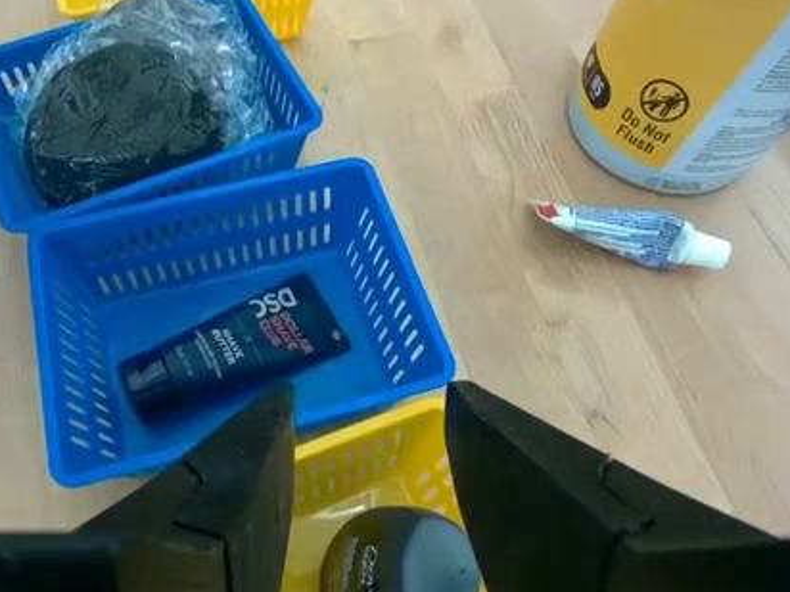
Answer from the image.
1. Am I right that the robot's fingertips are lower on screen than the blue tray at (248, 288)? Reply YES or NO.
YES.
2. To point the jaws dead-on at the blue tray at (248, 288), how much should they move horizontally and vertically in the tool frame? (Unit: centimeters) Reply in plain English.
In the gripper frame, pointing the fingers straight at the blue tray at (248, 288) calls for a shift of 4.0 cm to the left and 4.7 cm down.
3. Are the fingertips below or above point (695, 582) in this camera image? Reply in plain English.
In the camera image, the fingertips are above point (695, 582).
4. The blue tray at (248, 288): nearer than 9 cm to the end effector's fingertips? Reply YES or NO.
NO
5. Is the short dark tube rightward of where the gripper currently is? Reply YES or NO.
NO
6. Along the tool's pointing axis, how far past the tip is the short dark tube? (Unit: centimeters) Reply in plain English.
In the pointing direction, the distance still to close between the jaws and the short dark tube is 15.4 cm.
